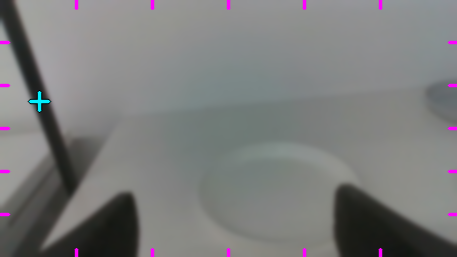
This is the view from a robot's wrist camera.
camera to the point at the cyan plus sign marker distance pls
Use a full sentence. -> The depth of the point at the cyan plus sign marker is 40.5 cm.
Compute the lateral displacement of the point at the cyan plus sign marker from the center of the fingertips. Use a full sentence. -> Taken left-right from the claw, the point at the cyan plus sign marker is located 23.9 cm left.
